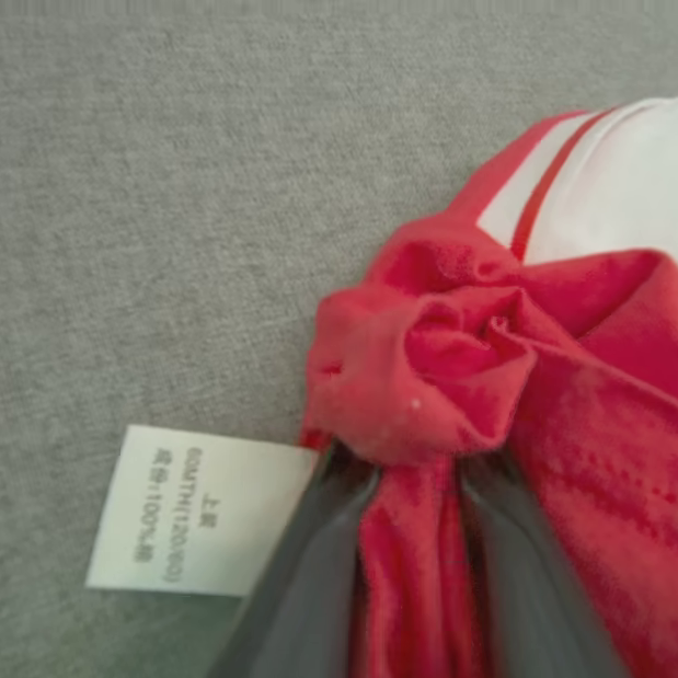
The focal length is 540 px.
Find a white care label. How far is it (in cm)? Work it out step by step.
Position in the image: (194, 510)
Endpoints: (191, 593), (212, 434)
Size in pixels = √((212 − 191)² + (593 − 434)²) = 160 px
Physical size ≈ 2.6 cm
Distance = focal length × physical size / size in pixels = 540 × 2.6 / 160 = 8.8 cm
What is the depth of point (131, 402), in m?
0.092
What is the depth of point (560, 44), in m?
0.200
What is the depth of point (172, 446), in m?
0.092
